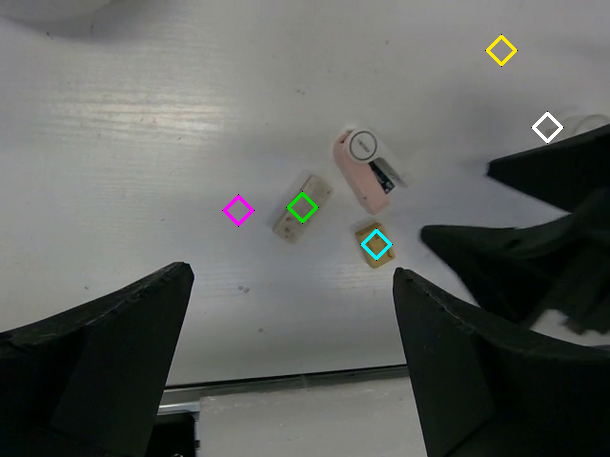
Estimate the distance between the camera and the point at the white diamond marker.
Roughly 33 centimetres
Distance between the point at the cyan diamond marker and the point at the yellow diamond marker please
Roughly 19 centimetres
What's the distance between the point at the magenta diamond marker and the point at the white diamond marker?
Roughly 28 centimetres
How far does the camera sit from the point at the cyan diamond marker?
Roughly 31 centimetres
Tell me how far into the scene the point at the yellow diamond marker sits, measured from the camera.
Roughly 30 centimetres
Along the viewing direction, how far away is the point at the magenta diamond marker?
Roughly 29 centimetres
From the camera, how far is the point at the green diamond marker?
Roughly 29 centimetres
